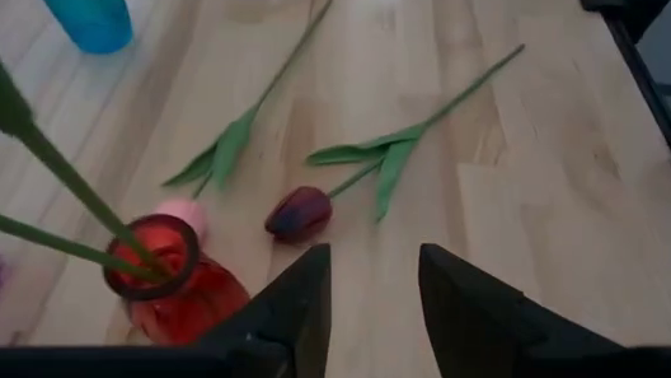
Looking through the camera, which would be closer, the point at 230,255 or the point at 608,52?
the point at 230,255

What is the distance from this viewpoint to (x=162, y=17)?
43.0 cm

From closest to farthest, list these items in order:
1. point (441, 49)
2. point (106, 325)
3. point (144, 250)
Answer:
point (144, 250)
point (106, 325)
point (441, 49)

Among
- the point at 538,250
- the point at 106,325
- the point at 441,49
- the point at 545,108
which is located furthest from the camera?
the point at 441,49

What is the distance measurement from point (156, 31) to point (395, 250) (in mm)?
325

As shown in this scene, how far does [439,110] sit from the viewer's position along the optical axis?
0.373 m

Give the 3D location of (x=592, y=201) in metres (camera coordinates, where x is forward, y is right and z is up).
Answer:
(0.325, 0.207, -0.010)

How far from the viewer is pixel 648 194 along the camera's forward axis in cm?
33.2

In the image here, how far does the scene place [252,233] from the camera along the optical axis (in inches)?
11.65

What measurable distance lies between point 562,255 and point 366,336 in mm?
158

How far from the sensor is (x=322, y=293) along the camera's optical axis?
0.275 feet

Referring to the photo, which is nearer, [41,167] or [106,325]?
[106,325]

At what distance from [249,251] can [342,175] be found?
0.309ft

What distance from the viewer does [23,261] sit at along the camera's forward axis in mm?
277

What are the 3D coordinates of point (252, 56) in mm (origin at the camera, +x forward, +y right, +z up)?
(401, -81, 128)

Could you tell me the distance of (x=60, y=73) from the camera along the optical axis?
377 millimetres

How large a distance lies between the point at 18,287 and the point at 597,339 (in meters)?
0.324

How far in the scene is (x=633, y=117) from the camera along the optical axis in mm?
381

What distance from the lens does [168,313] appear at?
0.175 metres

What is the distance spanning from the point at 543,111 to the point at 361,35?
7.65 inches

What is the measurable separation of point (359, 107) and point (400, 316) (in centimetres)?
18.8

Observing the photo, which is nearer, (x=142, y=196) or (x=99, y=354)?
(x=99, y=354)

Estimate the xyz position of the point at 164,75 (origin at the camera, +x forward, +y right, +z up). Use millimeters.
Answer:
(382, -158, 105)
